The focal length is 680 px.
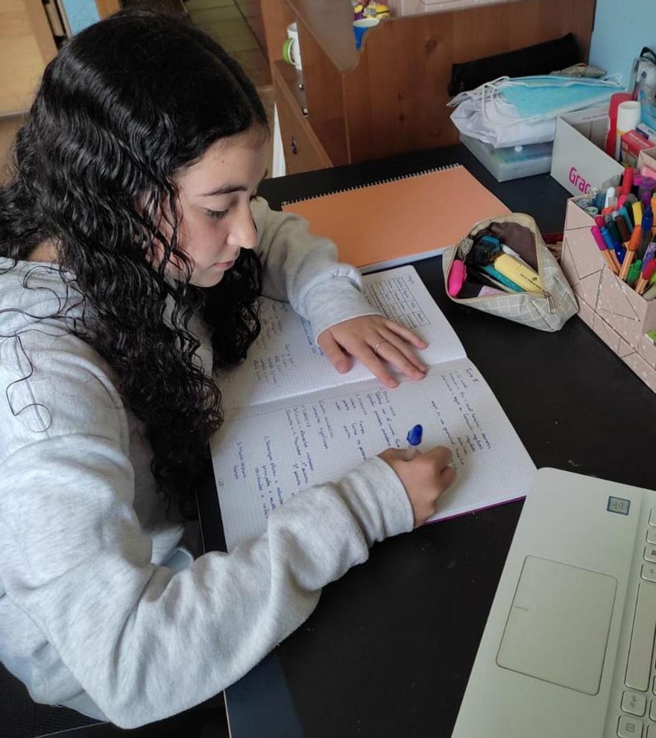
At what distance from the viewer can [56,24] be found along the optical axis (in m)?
3.16

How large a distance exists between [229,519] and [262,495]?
0.12ft

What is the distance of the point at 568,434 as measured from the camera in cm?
67

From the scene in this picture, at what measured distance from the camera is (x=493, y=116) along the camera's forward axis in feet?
3.52

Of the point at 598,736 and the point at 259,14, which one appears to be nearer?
the point at 598,736

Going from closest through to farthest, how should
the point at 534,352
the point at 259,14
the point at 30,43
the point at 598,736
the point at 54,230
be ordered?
1. the point at 598,736
2. the point at 54,230
3. the point at 534,352
4. the point at 30,43
5. the point at 259,14

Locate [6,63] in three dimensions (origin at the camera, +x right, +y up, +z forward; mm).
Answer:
(-1530, 1452, 3250)

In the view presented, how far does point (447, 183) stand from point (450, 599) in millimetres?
732

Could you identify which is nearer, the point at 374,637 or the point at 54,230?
the point at 374,637

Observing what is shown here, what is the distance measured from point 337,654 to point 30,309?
398 mm

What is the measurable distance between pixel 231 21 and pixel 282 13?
2.65 meters

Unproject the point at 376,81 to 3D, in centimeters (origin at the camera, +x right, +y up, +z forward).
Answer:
(8, 48, 115)

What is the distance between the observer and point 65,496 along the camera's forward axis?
20.7 inches

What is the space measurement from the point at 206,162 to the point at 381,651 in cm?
43

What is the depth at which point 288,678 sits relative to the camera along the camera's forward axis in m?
0.52

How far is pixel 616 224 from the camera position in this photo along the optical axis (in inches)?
28.9

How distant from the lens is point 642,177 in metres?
0.81

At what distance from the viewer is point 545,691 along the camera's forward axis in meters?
0.48

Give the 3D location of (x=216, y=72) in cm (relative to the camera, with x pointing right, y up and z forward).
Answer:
(-10, 26, 60)

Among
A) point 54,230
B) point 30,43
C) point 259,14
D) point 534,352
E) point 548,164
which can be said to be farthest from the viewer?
point 259,14

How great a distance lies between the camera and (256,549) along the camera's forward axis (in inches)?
22.4

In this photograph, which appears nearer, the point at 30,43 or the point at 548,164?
the point at 548,164

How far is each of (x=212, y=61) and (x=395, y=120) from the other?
651mm
